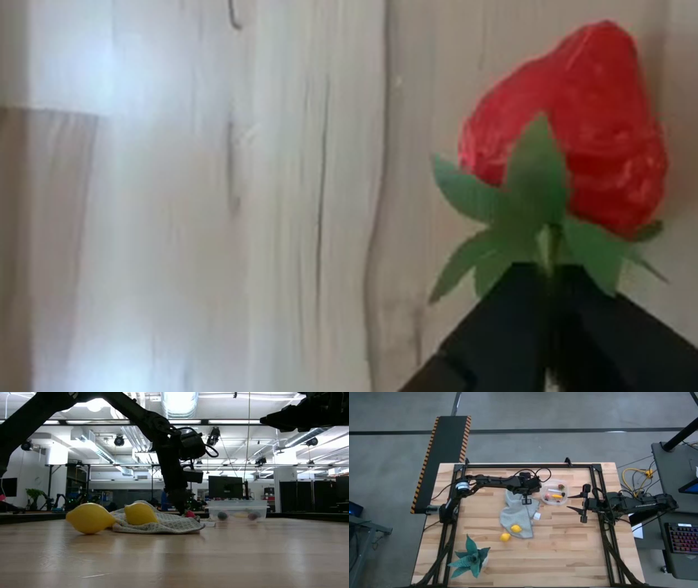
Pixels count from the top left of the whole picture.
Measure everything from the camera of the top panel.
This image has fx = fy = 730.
How do the surface at (504,37) and the red strawberry near (571,126) compare, which is closer to the camera? Tell me briefly.
=> The nearer one is the red strawberry near (571,126).
Depth of the surface at (382,225) from the viewer, in inches? Tell me briefly.
=> I'd say 6.0 inches.
Not the pixel distance, the real one: how far is the red strawberry near (571,126) from the surface at (187,196), in inches? Tell me briefly.
=> Approximately 4.1 inches.
which is nearer, the surface at (73,16) or the surface at (663,350)
Tell me briefly.
=> That's the surface at (663,350).
Estimate the camera's range to the surface at (107,277). In inches, please. Tell me briefly.
=> It's 7.9 inches away.
Measure the surface at (107,277) to the surface at (382,225), straight line. In inches, please. Tell me briefly.
=> About 3.4 inches.
The surface at (663,254) is how far from the camera, in inches? Tell me briefly.
=> Its depth is about 4.7 inches.
